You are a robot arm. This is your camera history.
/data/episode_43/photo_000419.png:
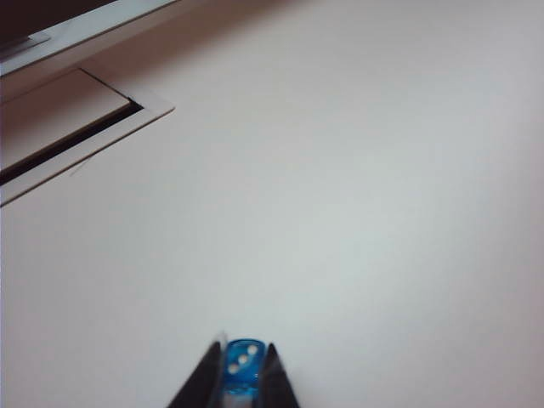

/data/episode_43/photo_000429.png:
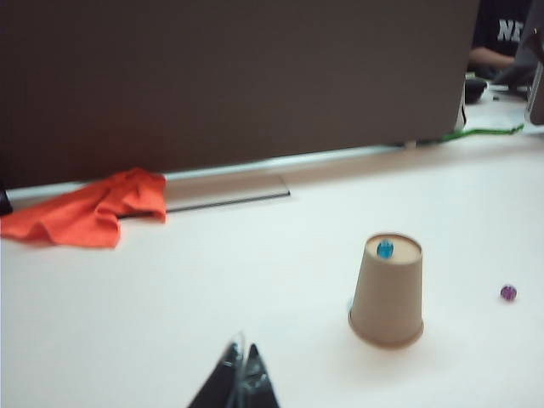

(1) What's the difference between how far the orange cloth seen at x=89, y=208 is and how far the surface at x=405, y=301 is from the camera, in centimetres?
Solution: 26
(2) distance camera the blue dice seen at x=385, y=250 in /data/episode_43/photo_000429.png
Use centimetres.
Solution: 36
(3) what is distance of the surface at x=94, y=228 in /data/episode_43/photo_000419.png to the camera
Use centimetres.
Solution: 16
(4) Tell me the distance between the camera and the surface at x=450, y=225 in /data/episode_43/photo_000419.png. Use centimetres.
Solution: 14
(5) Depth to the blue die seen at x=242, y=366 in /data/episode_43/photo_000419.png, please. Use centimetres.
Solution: 10
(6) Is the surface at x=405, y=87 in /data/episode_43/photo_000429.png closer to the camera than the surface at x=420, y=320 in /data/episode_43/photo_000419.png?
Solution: no
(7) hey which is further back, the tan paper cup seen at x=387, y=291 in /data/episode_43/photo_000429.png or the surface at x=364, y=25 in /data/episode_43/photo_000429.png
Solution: surface at x=364, y=25 in /data/episode_43/photo_000429.png
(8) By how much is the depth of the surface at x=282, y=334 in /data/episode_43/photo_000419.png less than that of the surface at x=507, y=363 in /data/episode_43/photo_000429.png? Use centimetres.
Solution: 24
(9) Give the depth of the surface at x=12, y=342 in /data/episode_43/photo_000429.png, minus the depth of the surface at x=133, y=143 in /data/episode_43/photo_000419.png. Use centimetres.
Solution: 20
